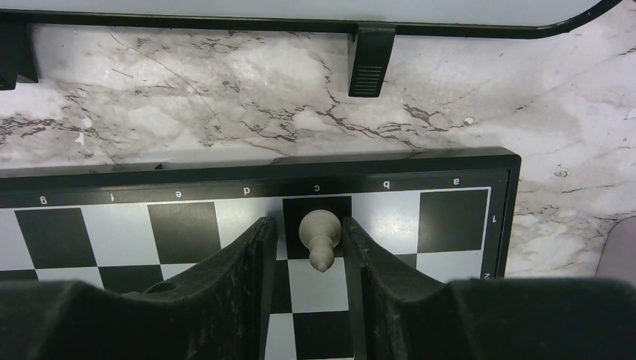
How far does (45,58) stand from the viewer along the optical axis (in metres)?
0.15

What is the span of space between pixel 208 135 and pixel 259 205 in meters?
0.04

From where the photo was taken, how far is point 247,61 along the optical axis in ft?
0.48

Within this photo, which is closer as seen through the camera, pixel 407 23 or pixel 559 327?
pixel 559 327

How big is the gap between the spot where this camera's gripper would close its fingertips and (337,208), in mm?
15

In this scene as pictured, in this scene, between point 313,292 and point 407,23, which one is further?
point 313,292

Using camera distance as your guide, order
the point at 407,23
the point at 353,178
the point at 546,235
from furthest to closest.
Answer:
1. the point at 546,235
2. the point at 353,178
3. the point at 407,23

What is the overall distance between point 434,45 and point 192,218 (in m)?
0.14

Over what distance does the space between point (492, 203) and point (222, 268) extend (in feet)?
0.41

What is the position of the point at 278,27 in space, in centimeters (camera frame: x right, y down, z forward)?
(-1.5, -5.8, 12.2)

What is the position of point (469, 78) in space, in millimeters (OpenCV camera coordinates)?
(69, -48, 150)

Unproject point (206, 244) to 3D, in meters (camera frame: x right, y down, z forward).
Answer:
(-0.055, 0.030, 0.156)

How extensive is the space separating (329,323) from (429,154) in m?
0.10

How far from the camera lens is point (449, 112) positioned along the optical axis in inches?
6.10

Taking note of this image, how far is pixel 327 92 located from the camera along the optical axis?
15.2 centimetres

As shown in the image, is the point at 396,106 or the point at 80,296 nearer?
the point at 80,296

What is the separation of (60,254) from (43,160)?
0.05m

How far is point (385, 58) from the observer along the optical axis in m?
0.12

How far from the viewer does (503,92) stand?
0.15 m

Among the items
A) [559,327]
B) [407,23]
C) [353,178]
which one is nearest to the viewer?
[559,327]

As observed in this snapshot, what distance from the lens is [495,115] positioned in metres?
0.15

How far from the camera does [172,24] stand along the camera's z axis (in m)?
0.12

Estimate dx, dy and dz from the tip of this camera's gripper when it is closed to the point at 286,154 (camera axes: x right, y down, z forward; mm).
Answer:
(-11, -33, 12)

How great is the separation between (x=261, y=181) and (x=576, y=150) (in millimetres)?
156

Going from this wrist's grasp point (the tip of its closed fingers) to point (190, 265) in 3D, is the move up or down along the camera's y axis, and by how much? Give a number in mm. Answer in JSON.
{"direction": "down", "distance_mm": 22}

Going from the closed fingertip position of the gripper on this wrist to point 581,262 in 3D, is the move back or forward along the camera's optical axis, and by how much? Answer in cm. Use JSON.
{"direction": "forward", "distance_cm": 3.1}

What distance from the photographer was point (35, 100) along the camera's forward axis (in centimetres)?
15.2
